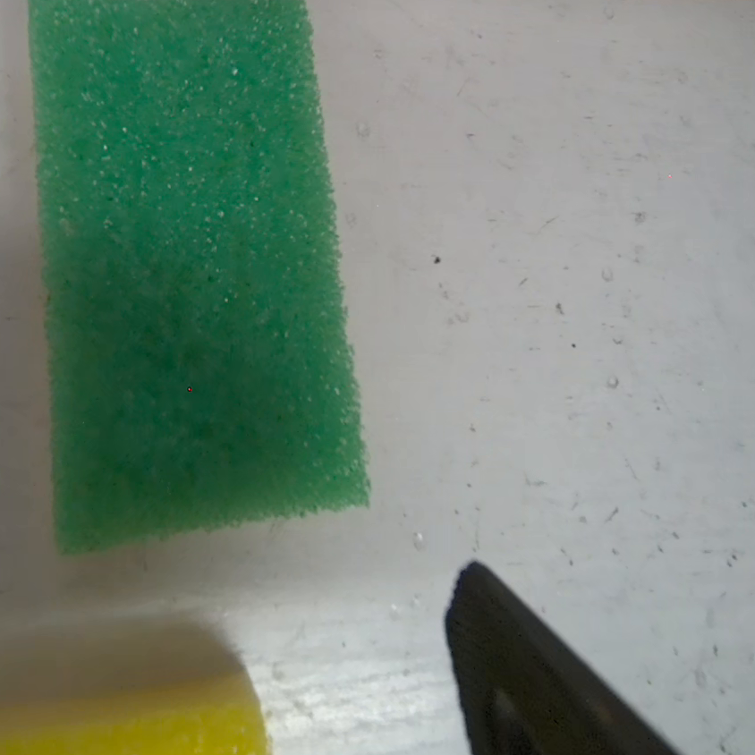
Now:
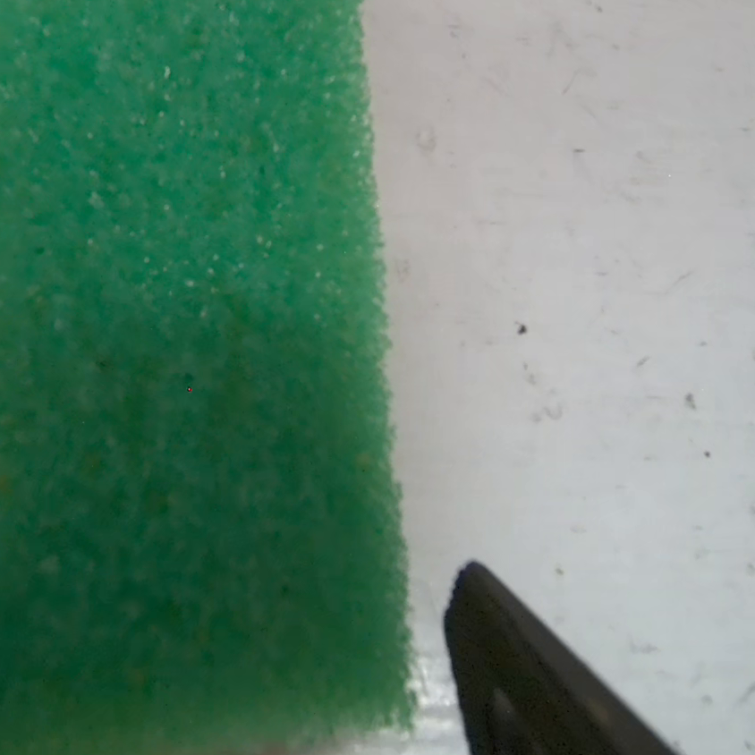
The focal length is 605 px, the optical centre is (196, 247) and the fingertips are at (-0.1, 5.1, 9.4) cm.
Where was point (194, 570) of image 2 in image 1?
[220, 404]
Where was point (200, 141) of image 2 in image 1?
[210, 127]
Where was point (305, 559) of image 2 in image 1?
[293, 397]
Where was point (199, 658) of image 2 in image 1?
[226, 460]
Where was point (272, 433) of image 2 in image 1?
[266, 315]
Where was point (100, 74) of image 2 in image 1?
[144, 85]
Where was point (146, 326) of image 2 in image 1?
[181, 247]
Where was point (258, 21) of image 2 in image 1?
[244, 49]
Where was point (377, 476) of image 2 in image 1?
[336, 341]
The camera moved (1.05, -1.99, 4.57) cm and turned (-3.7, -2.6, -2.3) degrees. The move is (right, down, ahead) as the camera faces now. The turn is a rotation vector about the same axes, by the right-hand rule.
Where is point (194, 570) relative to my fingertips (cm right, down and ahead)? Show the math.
Match in image 1: (220, 404)
Lens distortion: small
Corrected for the turn = (220, 404) rotated by (3.7, 2.6, 2.3) degrees = (242, 365)
Disparity in y = 365 - 570 = -205 px
Pixels from centre = 365 - 247 = 118 px
Depth = (focal length * move down - pixels from centre * move ahead) / disparity = (605 * (-1.99) - 118 * 4.57) / (-205) = (-1203.95 - 539.26) / (-205) = -1743.21 / (-205) = 8.5 cm
Right of the camera ~ 0.0 cm
Down from the camera ~ 4.2 cm
Offset = (right, down, depth) - fingertips = (0.0, 4.2, 8.5) - (-0.1, 5.1, 9.4) = (0.1, -0.9, -0.9) cm
Between the fingers? maybe
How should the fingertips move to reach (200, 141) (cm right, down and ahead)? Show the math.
Match in image 1: (210, 127)
Lens distortion: small, but non-square pixels can throw off triangulation
Depth ~ 9.3 cm
Right of the camera = (x - centre x) * depth / focal length = (200 - 196) * 9.3 / 605 = 0.1 cm
Down from the camera = (y - centre y) * depth / focal length = (141 - 247) * 9.3 / 605 = -1.6 cm
Offset = (right, down, depth) - fingertips = (0.1, -1.6, 9.3) - (-0.1, 5.1, 9.4) = (0.2, -6.7, -0.1) cm
Between the fingers? no
